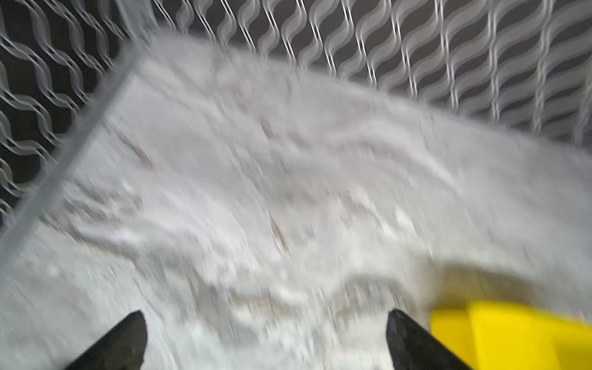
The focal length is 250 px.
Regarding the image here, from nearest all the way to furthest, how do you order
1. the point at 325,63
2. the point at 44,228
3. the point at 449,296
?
the point at 44,228
the point at 449,296
the point at 325,63

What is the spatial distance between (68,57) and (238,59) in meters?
0.26

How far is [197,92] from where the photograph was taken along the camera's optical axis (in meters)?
0.40

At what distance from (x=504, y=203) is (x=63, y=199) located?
643 mm

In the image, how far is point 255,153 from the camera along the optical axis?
0.37 metres

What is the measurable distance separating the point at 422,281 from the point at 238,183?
0.28 metres

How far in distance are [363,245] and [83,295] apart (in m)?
0.35

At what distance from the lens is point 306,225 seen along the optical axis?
0.34 metres

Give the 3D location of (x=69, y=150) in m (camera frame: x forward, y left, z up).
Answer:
(0.337, 0.338, 0.048)

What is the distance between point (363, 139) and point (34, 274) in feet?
1.55

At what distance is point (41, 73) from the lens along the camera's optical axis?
29.7 cm

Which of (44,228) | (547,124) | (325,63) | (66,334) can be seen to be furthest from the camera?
(547,124)

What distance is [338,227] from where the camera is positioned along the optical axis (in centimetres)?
35.3

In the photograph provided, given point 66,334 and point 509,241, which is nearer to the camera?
point 66,334

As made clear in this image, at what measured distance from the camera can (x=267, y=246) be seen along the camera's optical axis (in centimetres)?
32.0

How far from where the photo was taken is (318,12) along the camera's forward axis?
1.374 ft

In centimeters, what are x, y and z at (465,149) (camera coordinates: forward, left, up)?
(46.5, -29.1, 5.7)

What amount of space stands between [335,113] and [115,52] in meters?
0.41

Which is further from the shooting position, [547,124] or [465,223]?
[547,124]

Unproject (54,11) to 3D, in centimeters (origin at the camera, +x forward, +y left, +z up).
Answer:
(29.8, 31.9, 21.4)

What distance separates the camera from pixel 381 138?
0.44 meters

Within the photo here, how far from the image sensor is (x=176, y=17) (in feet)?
1.47

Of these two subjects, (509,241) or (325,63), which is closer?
(509,241)
